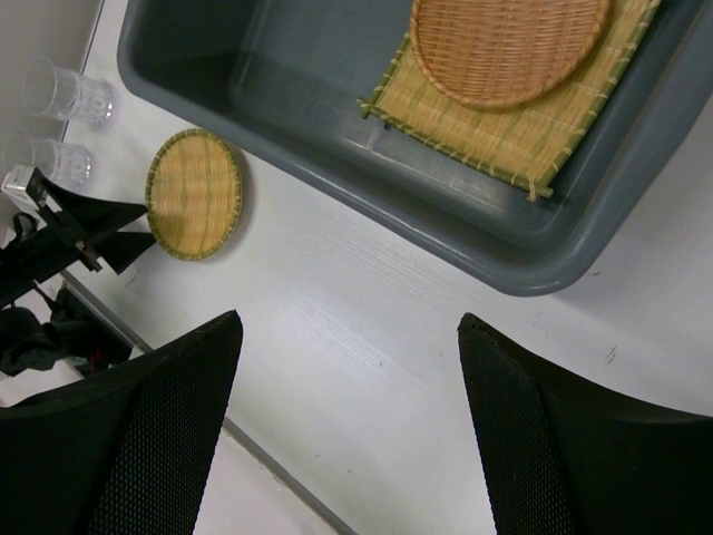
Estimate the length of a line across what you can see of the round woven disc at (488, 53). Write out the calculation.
Actual size ≈ 15.6 cm
Opposite edges: (414, 53), (586, 53)
Apparent size = 586 - 414 = 172 px
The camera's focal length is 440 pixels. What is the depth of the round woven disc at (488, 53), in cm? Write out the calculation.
Distance from the camera = focal length * actual size / apparent size = 440 * 15.6 / 172 = 39.9 cm
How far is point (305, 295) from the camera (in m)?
0.539
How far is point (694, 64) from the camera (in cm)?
24.7
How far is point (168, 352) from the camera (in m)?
0.105
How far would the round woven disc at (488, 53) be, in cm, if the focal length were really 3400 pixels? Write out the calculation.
Distance from the camera = focal length * actual size / apparent size = 3400 * 15.6 / 172 = 308.4 cm
